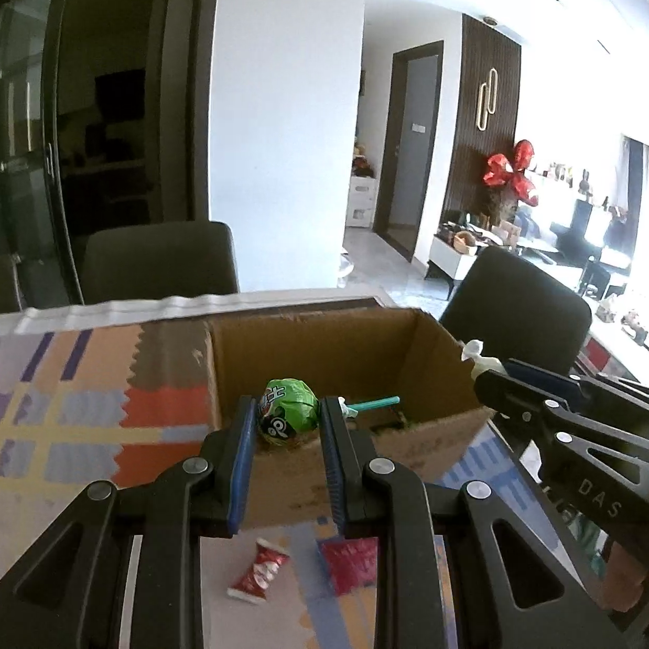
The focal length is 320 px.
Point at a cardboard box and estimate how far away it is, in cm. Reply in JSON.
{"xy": [344, 356], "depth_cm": 34.6}
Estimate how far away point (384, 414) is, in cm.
38.5
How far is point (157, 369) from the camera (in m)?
0.447
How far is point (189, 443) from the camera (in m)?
0.348
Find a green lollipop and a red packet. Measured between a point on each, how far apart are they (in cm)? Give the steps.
Green lollipop: pixel (287, 411), depth ≈ 12.0 cm
Red packet: pixel (352, 565), depth ≈ 22.5 cm
Difference across the image ≈ 19.3 cm
Depth difference = 22.5 − 12.0 = 10.5 cm
Total distance = √(difference across the image² + depth difference²) = √(19.3² + 10.5²) = 22.0 cm
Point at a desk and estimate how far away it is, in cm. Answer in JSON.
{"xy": [45, 429], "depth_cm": 32.4}
